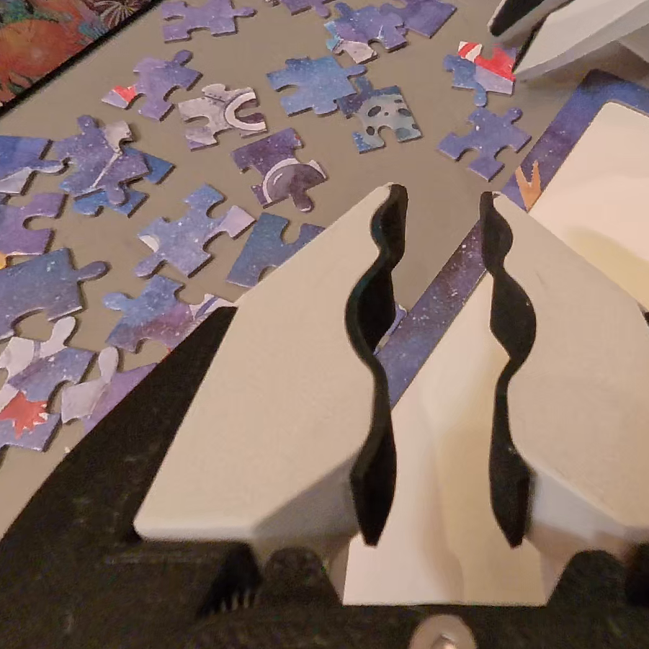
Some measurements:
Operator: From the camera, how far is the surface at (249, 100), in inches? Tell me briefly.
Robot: The camera is separated from the surface at (249, 100) by 9.8 in.
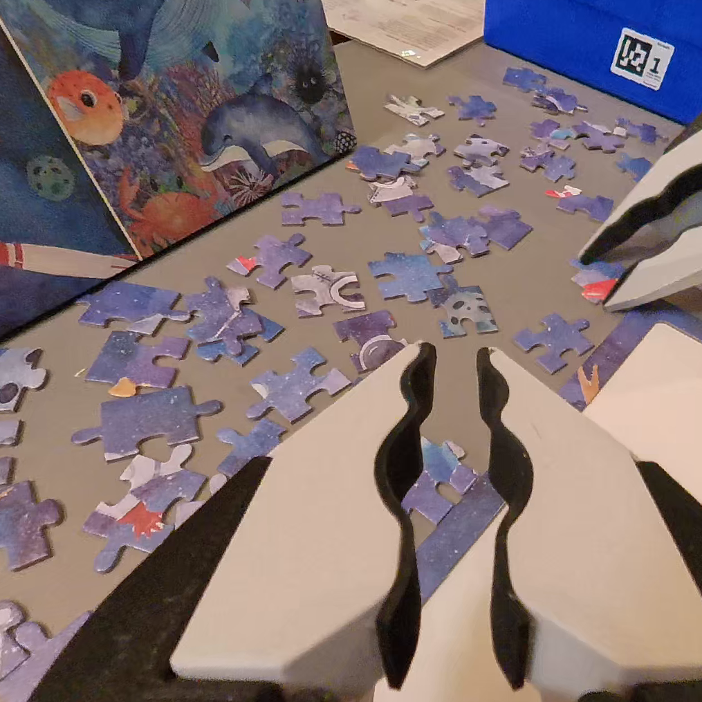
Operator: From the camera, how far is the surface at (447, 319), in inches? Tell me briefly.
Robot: The camera is separated from the surface at (447, 319) by 10.4 in.
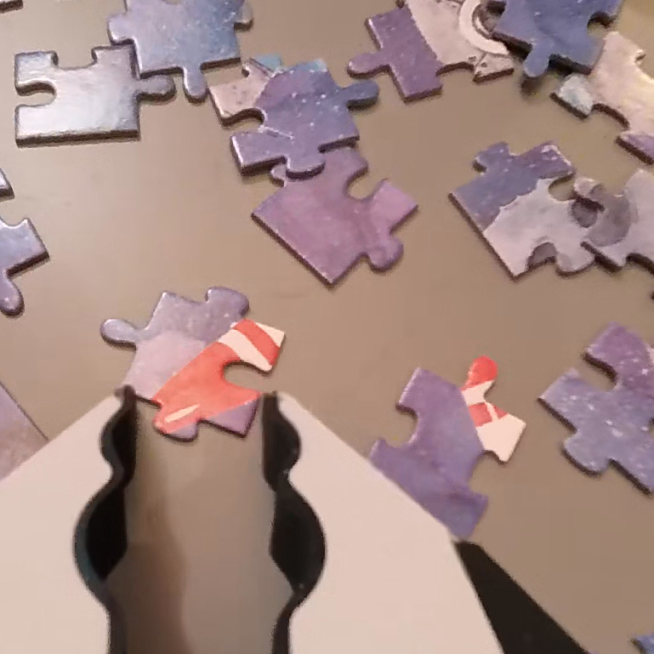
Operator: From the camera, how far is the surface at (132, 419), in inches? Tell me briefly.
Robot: The camera is separated from the surface at (132, 419) by 5.0 in.
